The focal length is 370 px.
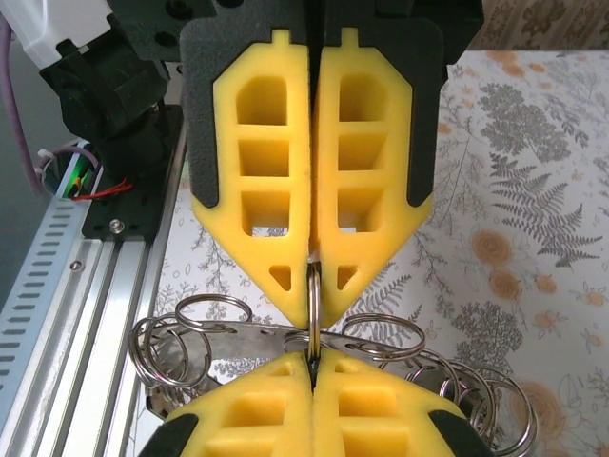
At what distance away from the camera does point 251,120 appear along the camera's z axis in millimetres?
85

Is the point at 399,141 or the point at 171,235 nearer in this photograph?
the point at 399,141

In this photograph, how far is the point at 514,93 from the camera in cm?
51.2

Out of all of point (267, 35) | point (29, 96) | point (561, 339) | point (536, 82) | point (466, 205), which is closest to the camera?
point (267, 35)

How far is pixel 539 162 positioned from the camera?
43.6 centimetres

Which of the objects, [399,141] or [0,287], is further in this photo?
[0,287]

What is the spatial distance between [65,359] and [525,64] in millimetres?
684

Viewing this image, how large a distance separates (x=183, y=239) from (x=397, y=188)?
0.32 m

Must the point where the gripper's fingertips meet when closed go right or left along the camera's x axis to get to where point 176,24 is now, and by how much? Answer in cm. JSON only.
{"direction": "left", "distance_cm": 3.6}

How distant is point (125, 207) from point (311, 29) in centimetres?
35.0

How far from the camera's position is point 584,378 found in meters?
0.30

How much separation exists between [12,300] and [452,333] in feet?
1.27

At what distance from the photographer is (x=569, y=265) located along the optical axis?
35.8 cm

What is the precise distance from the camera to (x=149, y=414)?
27.7 centimetres

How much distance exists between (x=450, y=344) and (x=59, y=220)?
0.39 m

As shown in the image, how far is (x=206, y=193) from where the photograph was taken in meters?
0.08

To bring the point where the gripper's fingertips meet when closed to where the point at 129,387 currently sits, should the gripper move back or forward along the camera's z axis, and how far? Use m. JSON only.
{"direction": "forward", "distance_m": 0.195}

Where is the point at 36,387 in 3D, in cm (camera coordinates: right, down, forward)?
(-21.1, 12.4, 28.6)

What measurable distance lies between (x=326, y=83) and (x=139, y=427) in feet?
0.96

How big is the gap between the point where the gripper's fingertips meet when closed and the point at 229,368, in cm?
22.7

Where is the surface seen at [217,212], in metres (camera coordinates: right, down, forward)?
(-0.019, -0.003, 0.080)

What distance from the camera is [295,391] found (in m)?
0.07

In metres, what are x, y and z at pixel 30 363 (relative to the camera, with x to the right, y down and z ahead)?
(-0.223, 0.109, 0.296)

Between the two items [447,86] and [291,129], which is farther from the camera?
[447,86]

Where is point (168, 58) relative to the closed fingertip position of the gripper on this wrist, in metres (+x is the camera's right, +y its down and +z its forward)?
(-0.044, -0.088, 0.021)

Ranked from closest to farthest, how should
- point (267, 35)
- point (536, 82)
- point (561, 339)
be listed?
point (267, 35)
point (561, 339)
point (536, 82)

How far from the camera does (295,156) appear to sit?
0.08 meters
